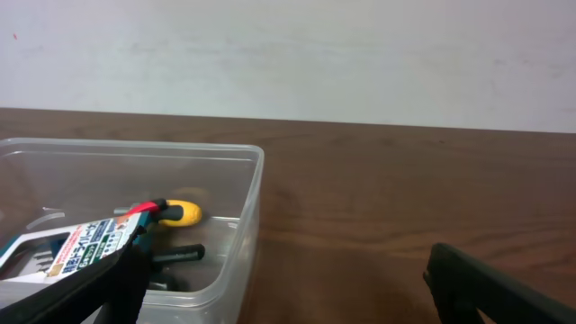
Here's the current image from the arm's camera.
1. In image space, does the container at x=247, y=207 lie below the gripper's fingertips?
No.
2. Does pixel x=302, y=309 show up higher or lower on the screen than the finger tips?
Lower.
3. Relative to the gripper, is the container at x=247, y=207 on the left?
Yes.
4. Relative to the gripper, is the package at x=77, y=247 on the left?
Yes.
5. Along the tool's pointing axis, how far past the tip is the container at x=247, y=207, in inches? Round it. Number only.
5
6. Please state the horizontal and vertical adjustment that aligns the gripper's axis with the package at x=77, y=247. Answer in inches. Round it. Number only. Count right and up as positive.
[-7, -4]
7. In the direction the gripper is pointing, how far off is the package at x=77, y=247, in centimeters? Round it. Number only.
13
